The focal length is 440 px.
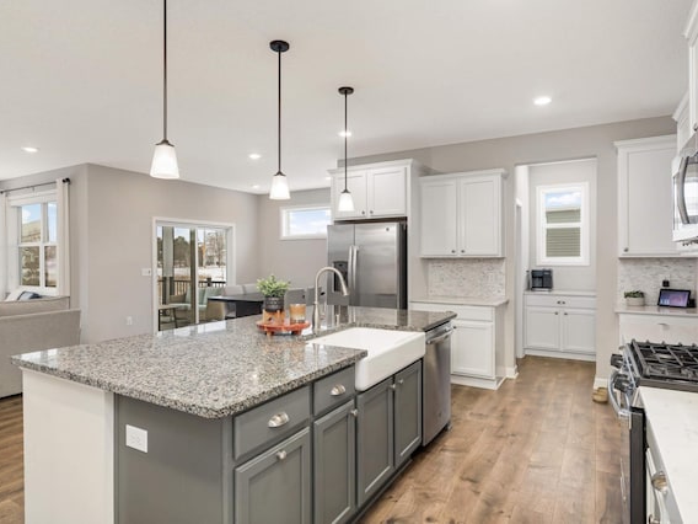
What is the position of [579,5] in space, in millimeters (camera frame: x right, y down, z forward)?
(1223, -1359, 2354)

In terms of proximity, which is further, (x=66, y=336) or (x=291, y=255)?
(x=291, y=255)

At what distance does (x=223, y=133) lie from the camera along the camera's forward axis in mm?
4681

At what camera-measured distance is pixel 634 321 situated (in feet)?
12.5

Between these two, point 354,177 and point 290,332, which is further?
point 354,177

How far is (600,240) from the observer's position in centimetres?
436

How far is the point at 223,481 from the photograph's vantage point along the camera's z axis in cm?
144

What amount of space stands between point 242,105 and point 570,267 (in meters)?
4.84

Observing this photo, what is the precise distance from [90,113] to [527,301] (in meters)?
5.47

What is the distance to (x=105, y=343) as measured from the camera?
2.32 metres

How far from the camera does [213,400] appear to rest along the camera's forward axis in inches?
55.6

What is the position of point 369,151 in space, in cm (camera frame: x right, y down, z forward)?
(25, -136, 548)

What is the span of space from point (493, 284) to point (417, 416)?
2515mm

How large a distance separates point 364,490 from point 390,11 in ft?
8.22

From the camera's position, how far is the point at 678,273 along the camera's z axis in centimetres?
419

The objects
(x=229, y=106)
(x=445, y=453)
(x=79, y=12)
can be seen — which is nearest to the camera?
(x=79, y=12)

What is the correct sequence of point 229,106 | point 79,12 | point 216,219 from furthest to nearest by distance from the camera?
point 216,219, point 229,106, point 79,12

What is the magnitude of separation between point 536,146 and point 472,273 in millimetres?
1519

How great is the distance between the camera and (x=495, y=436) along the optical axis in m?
3.34

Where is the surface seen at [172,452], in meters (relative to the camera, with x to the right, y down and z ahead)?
(-0.62, 0.67, 1.56)

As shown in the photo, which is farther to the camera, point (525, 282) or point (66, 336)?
point (525, 282)

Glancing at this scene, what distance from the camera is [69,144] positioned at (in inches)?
199

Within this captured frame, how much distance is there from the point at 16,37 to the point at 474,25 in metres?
2.73
